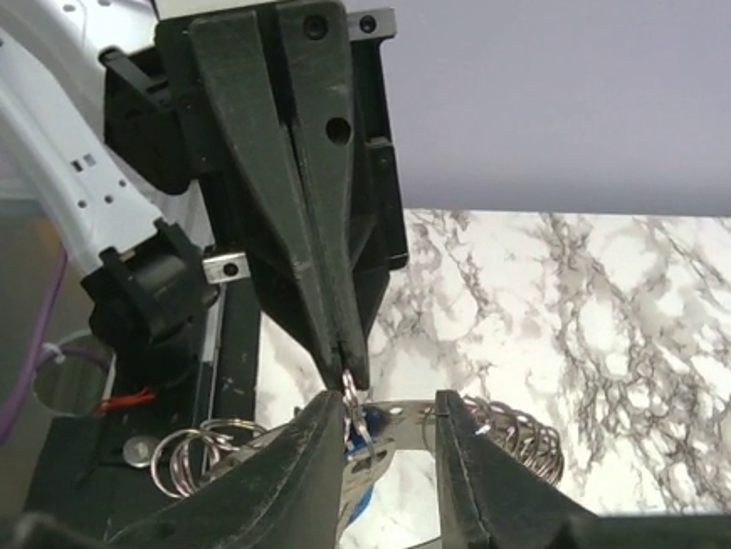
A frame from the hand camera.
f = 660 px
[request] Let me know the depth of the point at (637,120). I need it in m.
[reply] Approximately 0.784 meters
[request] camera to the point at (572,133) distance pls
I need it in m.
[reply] Approximately 0.791 meters
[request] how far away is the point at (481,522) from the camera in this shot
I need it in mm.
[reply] Approximately 73 millimeters
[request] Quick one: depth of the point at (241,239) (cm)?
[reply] Approximately 24.4 centimeters
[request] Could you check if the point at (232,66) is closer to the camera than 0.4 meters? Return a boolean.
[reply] True
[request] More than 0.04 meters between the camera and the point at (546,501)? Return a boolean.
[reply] True
